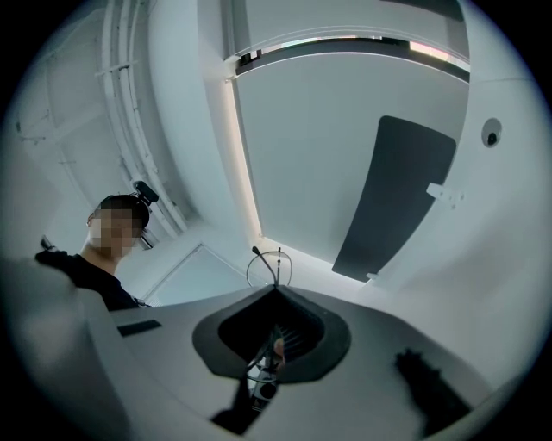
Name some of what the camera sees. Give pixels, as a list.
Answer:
- glasses [278, 263]

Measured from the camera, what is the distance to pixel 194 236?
1552mm

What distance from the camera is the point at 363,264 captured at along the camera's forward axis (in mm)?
588

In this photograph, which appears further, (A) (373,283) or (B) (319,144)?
(A) (373,283)

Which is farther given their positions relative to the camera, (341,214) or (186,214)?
(186,214)

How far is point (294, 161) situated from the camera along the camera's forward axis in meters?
0.651

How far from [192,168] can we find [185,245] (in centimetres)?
102.9

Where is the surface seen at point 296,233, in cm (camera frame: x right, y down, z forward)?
(13.8, 9.1, 102.2)

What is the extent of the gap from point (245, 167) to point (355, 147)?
27.46 inches

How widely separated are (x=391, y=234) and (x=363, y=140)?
391 millimetres

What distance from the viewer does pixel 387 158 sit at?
0.921ft

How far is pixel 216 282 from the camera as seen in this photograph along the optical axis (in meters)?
1.165

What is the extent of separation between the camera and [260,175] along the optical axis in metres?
0.838

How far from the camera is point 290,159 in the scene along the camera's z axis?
65.7cm

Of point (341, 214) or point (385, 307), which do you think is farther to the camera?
point (341, 214)

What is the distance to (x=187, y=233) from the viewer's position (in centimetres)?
160.3

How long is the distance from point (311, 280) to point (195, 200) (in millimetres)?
1555

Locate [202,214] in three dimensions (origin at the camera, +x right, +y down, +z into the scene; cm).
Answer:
(-100.6, -11.0, 156.6)
